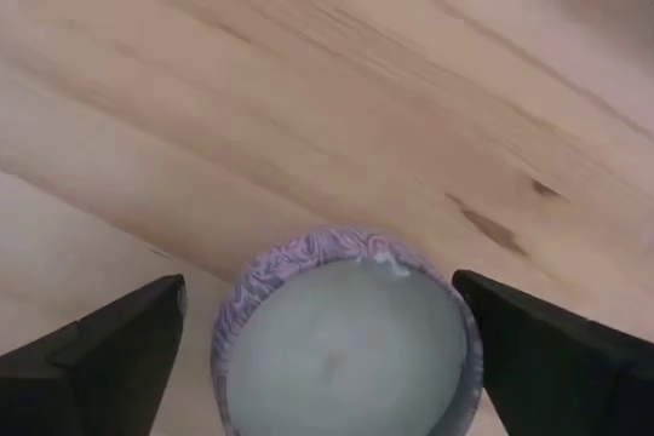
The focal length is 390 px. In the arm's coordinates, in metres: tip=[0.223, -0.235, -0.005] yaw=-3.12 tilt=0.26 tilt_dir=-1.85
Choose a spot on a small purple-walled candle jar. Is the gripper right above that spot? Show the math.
Small purple-walled candle jar: pixel (344, 332)
Where the gripper would land: (324, 287)
Gap right in the picture ≈ 0.003 m
Gap up in the picture ≈ -0.007 m
Picture right, in the arm's axes = (cos(yaw), sin(yaw)) = (cos(-3.12), sin(-3.12)) = (-1.000, -0.022)
Picture up, in the arm's axes = (-sin(yaw), cos(yaw)) = (0.022, -1.000)
Move = gap right × picture right + gap up × picture up = 0.003 × (-1.000, -0.022) + (-0.007) × (0.022, -1.000) = (-0.003, 0.007) m
Goal = tip + move = (0.223, -0.235) + (-0.003, 0.007) = (0.220, -0.228) m
Distance to move = √((-0.003)² + 0.007²) = 0.008 m
Lined up (within 0.02 m)? 0.008 < 0.02, so yes
